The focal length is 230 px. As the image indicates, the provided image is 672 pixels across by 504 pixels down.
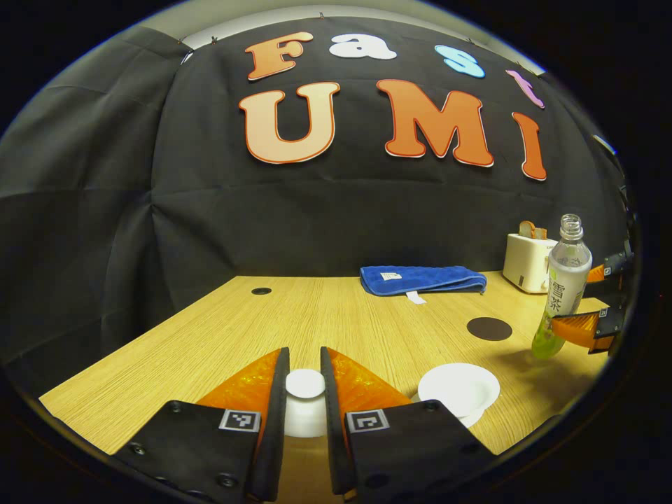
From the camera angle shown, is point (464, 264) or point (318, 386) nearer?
point (318, 386)

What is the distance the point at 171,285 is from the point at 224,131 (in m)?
0.62

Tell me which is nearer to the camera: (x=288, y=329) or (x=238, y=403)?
(x=238, y=403)

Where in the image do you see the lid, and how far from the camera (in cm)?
(305, 392), 9.0 cm

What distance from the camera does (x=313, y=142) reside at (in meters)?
0.56

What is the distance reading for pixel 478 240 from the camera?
0.62 metres

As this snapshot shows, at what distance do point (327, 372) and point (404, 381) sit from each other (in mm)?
206

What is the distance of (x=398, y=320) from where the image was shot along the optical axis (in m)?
0.42

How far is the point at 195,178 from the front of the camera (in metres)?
0.56

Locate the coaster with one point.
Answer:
[489, 328]

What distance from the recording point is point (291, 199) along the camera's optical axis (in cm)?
62.1

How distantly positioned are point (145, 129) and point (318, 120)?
0.55 m

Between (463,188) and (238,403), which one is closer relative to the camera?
(238,403)

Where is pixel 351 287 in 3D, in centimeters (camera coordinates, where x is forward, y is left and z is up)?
(63.0, -4.4, -11.4)

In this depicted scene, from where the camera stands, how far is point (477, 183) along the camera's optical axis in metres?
0.56

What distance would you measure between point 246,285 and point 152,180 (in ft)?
1.66

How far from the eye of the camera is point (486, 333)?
324 mm

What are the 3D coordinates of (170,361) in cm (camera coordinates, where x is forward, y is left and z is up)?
(22.7, 23.9, -18.8)

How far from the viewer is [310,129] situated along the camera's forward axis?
21.70 inches
